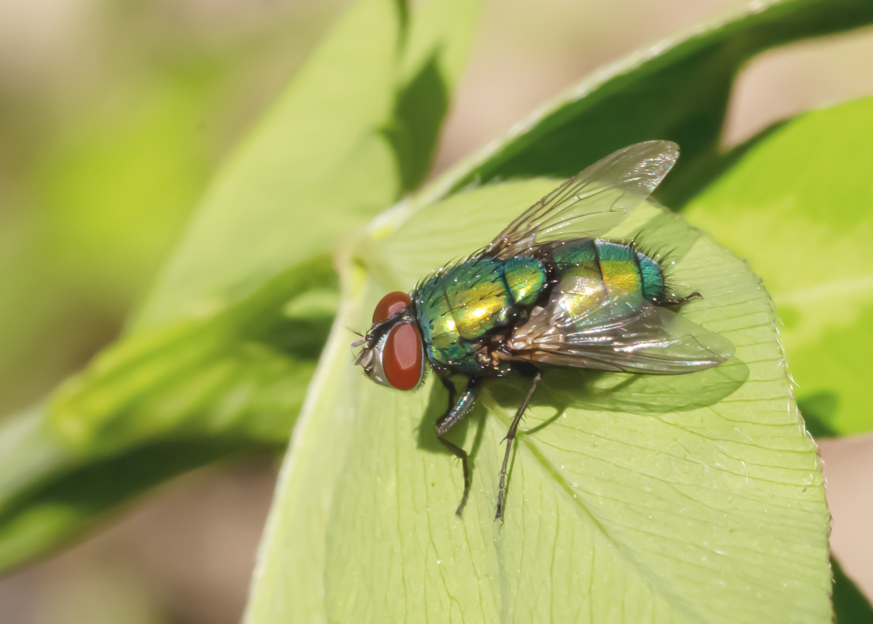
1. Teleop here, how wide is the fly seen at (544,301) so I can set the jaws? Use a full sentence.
To fit around the fly seen at (544,301), the fingers should spread 4 mm.
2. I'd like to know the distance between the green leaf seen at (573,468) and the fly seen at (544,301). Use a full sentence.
The estimated distance from the fly seen at (544,301) to the green leaf seen at (573,468) is 7 mm.
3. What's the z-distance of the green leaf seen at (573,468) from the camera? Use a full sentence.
Looking through the camera, the green leaf seen at (573,468) is about 28 mm away.
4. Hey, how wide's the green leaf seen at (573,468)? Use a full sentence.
The green leaf seen at (573,468) has a width of 13 mm.
